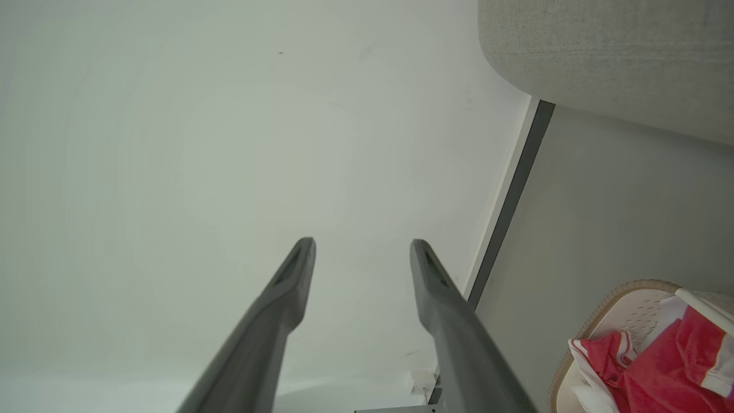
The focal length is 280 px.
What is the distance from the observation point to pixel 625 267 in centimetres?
45.7

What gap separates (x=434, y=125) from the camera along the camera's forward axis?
603mm

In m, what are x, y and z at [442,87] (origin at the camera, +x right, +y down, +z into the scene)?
(0.153, -0.290, 0.565)

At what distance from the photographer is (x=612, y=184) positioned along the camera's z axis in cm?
48.3

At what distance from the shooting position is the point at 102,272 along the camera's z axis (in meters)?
0.70

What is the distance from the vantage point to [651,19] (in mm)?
140

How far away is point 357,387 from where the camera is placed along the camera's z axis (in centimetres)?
107.0

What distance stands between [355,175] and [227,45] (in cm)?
34.0

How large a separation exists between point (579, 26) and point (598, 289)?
19.45 inches

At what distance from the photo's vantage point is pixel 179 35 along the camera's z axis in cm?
47.5

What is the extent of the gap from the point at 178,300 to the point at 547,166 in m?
1.01

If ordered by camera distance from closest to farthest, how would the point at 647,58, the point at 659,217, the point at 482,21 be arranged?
1. the point at 647,58
2. the point at 482,21
3. the point at 659,217

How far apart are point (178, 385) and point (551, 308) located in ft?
3.90

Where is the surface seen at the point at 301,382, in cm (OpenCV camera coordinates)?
(-24.2, 56.4, 102.0)

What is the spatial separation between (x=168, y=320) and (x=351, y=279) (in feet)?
1.82

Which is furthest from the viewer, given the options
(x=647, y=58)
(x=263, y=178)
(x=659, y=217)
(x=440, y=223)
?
(x=440, y=223)

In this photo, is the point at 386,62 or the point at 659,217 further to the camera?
the point at 386,62

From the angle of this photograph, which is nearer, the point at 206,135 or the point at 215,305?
the point at 206,135

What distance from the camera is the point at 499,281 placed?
0.80 meters

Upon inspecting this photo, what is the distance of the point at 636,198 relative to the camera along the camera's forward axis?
44.1 cm

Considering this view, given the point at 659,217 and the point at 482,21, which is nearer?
the point at 482,21

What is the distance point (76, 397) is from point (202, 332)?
2.048 ft

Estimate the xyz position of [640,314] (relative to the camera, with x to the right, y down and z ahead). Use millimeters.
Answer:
(353, 109, 344)
